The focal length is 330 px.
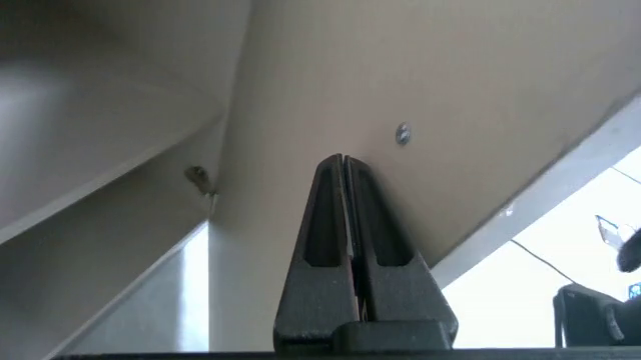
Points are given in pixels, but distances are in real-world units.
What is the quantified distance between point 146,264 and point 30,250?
0.176 metres

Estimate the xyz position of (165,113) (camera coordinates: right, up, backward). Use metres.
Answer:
(-0.224, 0.102, -0.469)

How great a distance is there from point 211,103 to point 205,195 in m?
0.205

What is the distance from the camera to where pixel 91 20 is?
530 millimetres

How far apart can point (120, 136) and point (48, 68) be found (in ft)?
0.549

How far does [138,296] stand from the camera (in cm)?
68.8

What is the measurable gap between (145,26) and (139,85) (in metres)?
0.094

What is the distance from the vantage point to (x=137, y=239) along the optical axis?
618mm

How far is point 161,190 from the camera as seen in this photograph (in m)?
0.700

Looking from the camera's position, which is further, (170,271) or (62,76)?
(170,271)

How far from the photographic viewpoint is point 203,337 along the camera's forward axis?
68.3 cm

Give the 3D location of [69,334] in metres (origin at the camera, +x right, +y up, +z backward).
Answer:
(-0.378, -0.225, -0.486)

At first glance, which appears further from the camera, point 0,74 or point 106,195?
point 106,195

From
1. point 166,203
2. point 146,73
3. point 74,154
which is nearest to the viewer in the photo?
point 74,154

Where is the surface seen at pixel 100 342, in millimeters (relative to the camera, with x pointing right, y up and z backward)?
(-414, -297, -607)

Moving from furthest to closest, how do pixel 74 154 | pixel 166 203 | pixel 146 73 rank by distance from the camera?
1. pixel 166 203
2. pixel 146 73
3. pixel 74 154

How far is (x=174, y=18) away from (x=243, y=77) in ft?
0.479

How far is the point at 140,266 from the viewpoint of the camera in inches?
23.16

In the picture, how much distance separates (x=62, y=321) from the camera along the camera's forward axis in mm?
491

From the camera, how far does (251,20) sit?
415 millimetres

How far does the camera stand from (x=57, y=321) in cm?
48.9

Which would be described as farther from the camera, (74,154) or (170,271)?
(170,271)

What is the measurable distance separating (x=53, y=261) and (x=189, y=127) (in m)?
0.339
